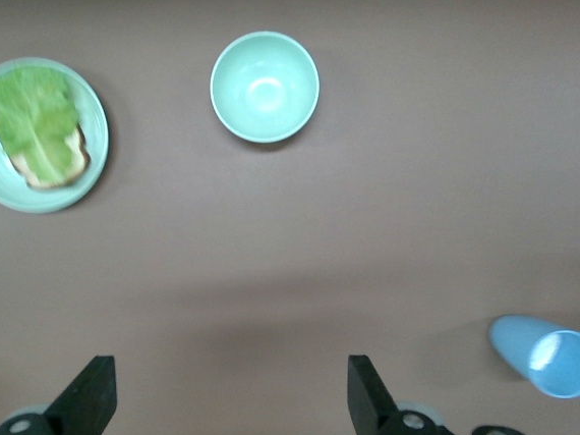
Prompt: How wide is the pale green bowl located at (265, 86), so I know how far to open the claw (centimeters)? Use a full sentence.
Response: The pale green bowl located at (265, 86) is approximately 14 centimeters in width.

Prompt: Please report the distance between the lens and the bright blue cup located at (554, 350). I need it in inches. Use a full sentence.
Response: The bright blue cup located at (554, 350) is at a depth of 20 inches.

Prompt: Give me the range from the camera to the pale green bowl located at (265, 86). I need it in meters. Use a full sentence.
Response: The camera sees the pale green bowl located at (265, 86) at a depth of 0.54 meters.

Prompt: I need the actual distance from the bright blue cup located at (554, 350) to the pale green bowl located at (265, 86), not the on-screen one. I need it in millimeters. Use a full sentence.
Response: The estimated distance from the pale green bowl located at (265, 86) to the bright blue cup located at (554, 350) is 515 millimeters.

